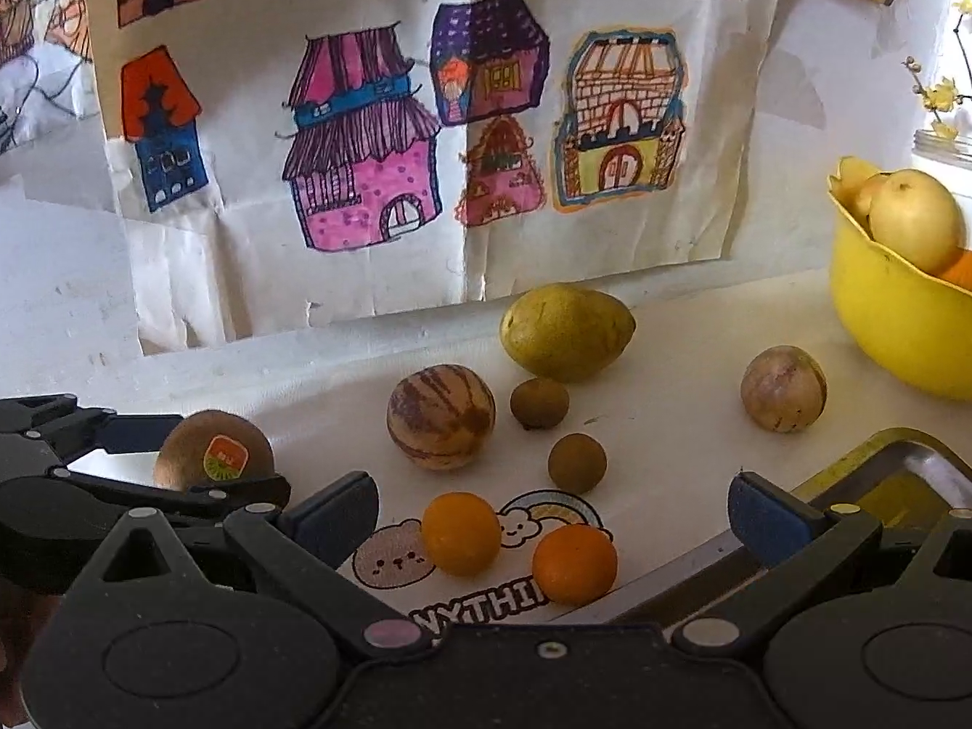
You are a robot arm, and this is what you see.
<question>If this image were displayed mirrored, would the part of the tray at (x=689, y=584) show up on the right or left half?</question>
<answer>left</answer>
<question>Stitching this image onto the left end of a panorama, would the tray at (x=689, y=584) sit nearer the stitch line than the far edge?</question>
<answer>yes</answer>
